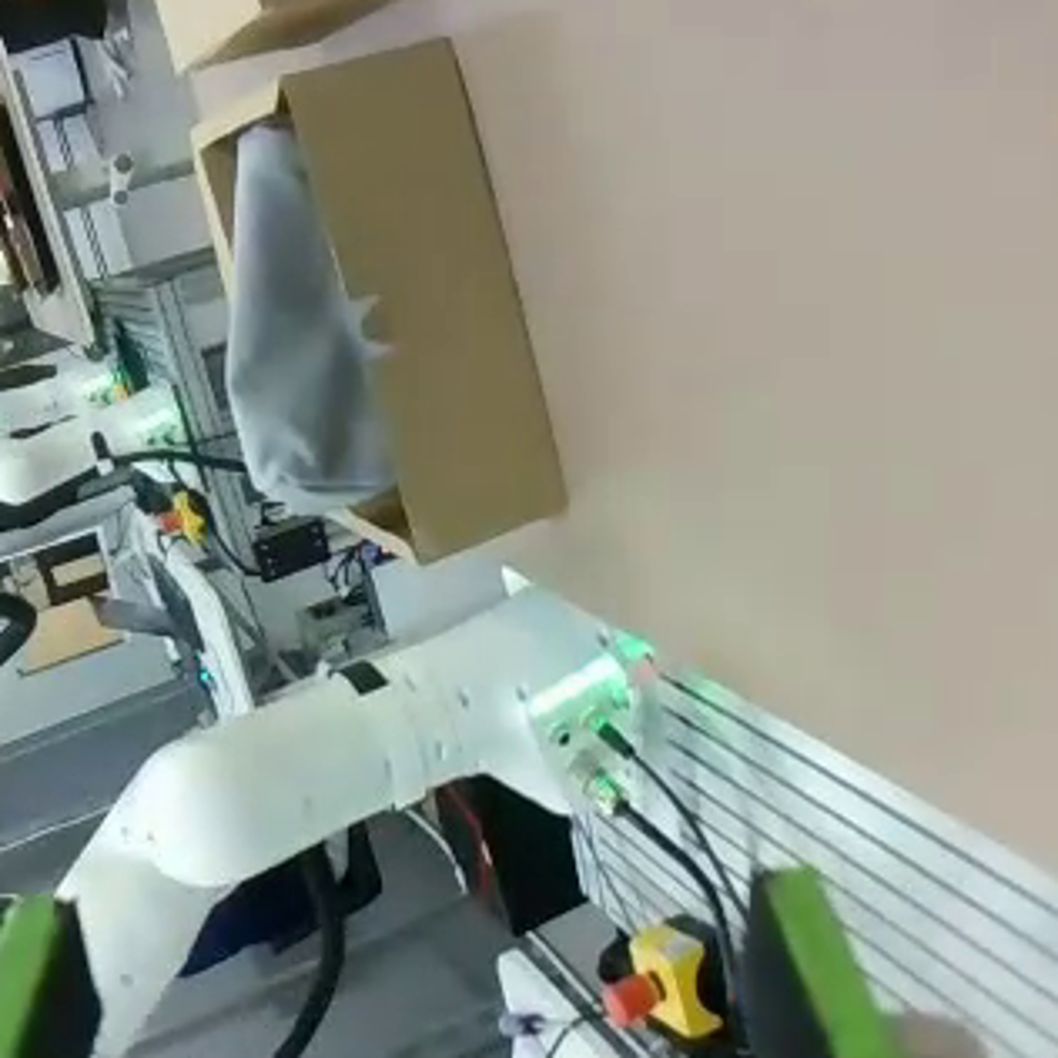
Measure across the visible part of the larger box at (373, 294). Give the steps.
True span ≈ 23.4 cm
Edge pixels: (316, 72), (441, 555)
Span in pixels = √((441 - 316)² + (555 - 72)²) = 499 px
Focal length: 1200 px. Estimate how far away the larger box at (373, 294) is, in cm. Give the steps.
Distance from the camera = focal length · true span / span in pixels = 1200 · 23.4 / 499 = 56.3 cm
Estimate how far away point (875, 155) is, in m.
0.316
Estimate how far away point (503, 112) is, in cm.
50.6
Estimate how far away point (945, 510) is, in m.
0.346
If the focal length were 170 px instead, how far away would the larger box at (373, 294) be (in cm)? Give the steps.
Distance from the camera = focal length · true span / span in pixels = 170 · 23.4 / 499 = 8.0 cm
